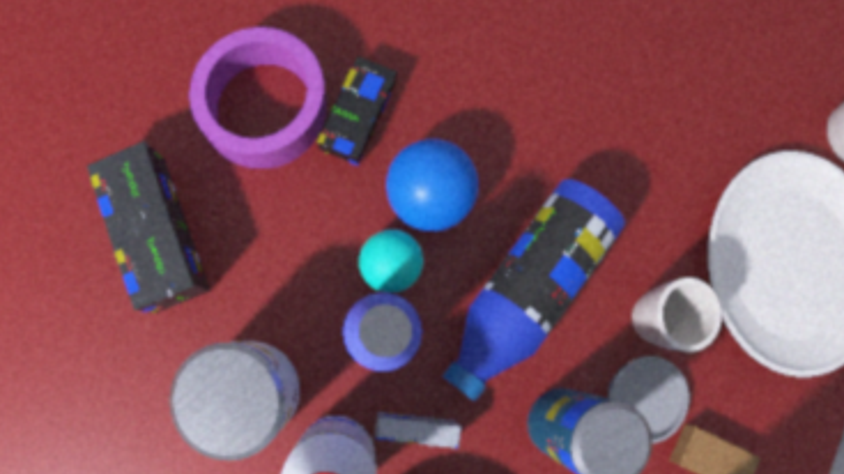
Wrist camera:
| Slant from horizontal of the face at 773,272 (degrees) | 0 |
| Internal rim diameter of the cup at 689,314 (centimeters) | 4.4 |
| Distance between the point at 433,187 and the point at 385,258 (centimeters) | 6.0 |
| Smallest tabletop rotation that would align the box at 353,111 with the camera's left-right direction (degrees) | 67 |
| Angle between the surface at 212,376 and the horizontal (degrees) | 0 |
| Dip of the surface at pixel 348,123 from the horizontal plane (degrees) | 0 |
